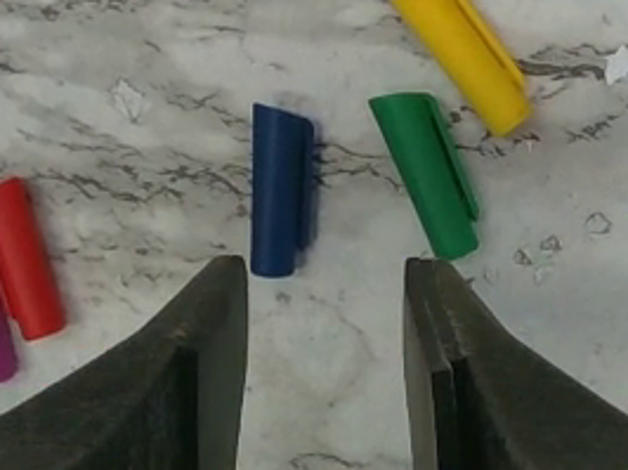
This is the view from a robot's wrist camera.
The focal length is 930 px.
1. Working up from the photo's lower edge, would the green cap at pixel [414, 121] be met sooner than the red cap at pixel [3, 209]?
no
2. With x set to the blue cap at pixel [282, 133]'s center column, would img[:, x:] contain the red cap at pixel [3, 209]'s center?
no
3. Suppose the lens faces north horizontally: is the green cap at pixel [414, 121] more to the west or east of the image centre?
east
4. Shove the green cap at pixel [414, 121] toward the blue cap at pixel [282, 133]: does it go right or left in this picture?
left
